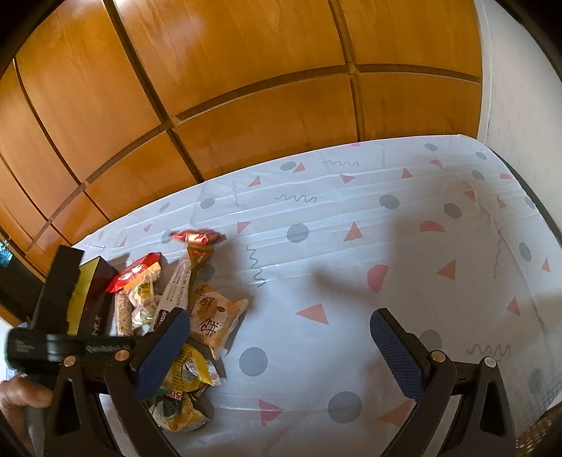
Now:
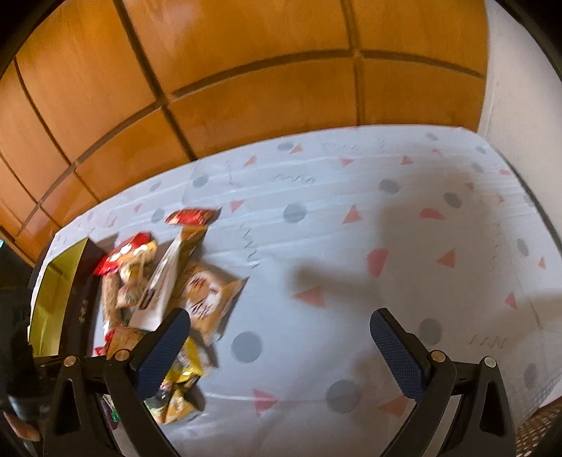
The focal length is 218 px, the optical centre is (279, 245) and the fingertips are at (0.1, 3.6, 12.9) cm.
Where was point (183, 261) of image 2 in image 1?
[192, 281]
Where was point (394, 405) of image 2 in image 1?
[394, 415]
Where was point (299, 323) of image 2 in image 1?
[303, 339]
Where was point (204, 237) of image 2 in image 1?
[211, 257]
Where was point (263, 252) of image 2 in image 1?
[268, 272]
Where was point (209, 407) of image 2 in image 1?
[217, 417]
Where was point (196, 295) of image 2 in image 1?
[205, 313]
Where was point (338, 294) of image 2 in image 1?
[339, 310]
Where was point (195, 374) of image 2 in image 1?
[204, 384]
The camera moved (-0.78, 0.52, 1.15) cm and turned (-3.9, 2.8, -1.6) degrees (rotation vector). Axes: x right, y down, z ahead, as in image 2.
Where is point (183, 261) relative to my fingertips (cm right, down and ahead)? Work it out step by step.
In image 1: (192, 281)
Lens distortion: small
With the camera's turn undone = (192, 281) rotated by (3.9, -2.8, 1.6) degrees = (179, 264)
Parallax in x = 179 − 183 = -4 px, too small to triangulate
Estimated depth ≈ 24.9 cm
Right of the camera ≈ -11.8 cm
Down from the camera ≈ 2.0 cm
Offset = (right, down, depth) − fingertips = (-11.8, 2.0, 24.9) − (0.1, 3.6, 12.9) = (-11.9, -1.6, 12.0) cm
Is that point where the fingertips would close? no
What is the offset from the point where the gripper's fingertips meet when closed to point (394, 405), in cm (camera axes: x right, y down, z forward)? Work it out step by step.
In image 1: (394, 415)
Lens distortion: significant, but it mostly cancels in the depth
With the camera's turn undone = (394, 415) rotated by (3.9, -2.8, 1.6) degrees = (371, 392)
Parallax in x = 371 − 394 = -23 px
Pixels from centre = 371 − 279 = 92 px
Depth = (focal length × move right − pixels from centre × move ahead) ÷ parallax = (218 × (-0.78) − 92 × 1.15) ÷ (-23) = (-170.04 − 105.8) ÷ (-23) = -275.84 ÷ (-23) = 12.0 cm
Right of the camera ≈ 9.4 cm
Down from the camera ≈ 13.0 cm
Offset = (right, down, depth) − fingertips = (9.4, 13.0, 12.0) − (0.1, 3.6, 12.9) = (9.3, 9.4, -0.9) cm
Is that point where the fingertips would close? no
